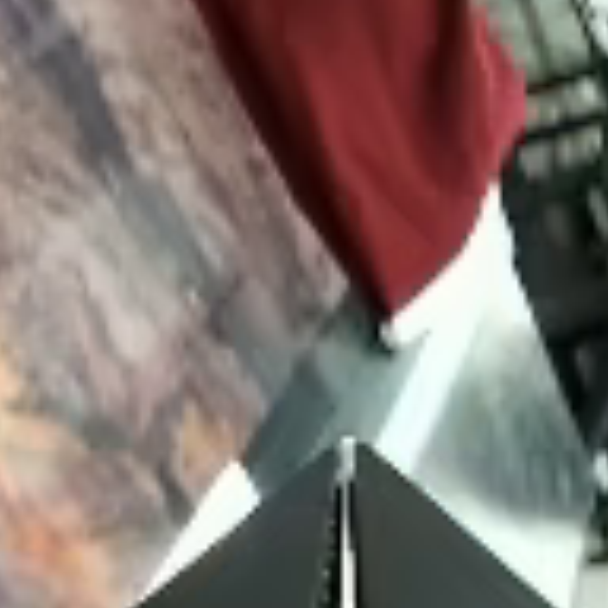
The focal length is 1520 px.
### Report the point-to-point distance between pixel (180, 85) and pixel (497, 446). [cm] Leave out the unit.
40.4

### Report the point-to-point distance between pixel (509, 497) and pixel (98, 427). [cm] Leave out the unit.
47.4

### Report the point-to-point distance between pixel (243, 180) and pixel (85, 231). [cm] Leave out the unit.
15.4

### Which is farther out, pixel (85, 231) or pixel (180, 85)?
pixel (180, 85)

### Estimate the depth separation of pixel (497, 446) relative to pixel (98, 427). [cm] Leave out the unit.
40.6

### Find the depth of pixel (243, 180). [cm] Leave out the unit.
78.7

